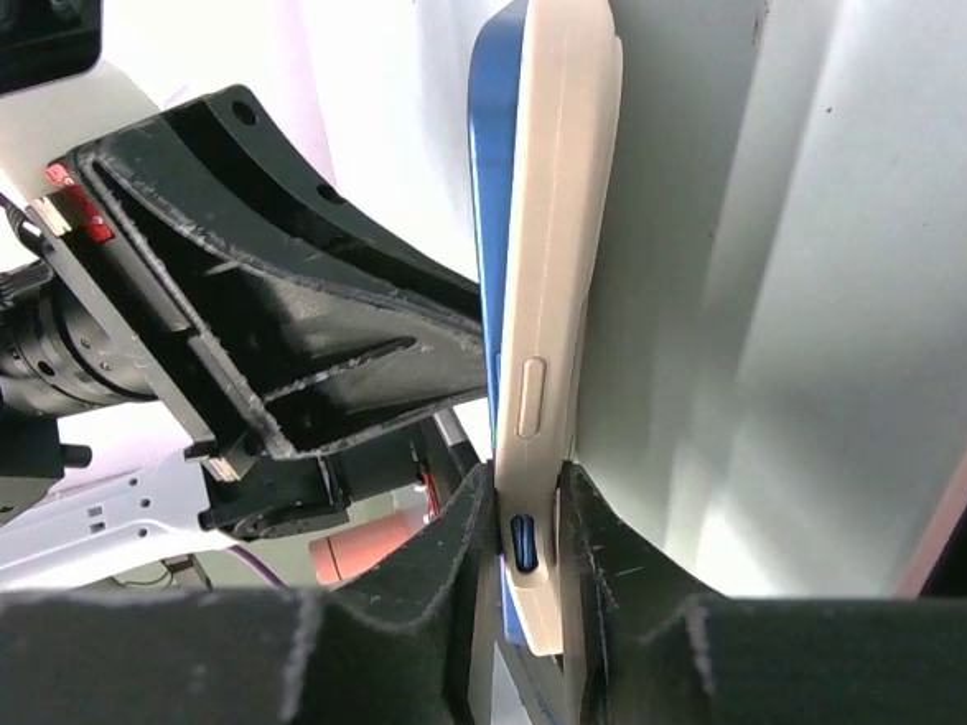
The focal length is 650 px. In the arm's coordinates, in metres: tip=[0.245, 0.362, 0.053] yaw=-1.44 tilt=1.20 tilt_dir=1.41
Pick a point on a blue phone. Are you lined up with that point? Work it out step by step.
Blue phone: at (499, 42)
Going straight down, the gripper lands at: (656, 436)
Offset right in the picture ≈ -0.022 m
Offset up in the picture ≈ 0.086 m
Picture right, in the arm's axes = (cos(yaw), sin(yaw)) = (cos(-1.44), sin(-1.44)) = (0.130, -0.991)
Picture up, in the arm's axes = (-sin(yaw), cos(yaw)) = (0.991, 0.130)
Move = offset right * picture right + offset up * picture up = -0.022 * (0.130, -0.991) + 0.086 * (0.991, 0.130) = (0.082, 0.033) m
New position = tip + move = (0.245, 0.362) + (0.082, 0.033) = (0.327, 0.395) m
Distance to move = sqrt(0.082^2 + 0.033^2) = 0.088 m
Lined up (within 0.02 m)? 0.088 >= 0.02, so no
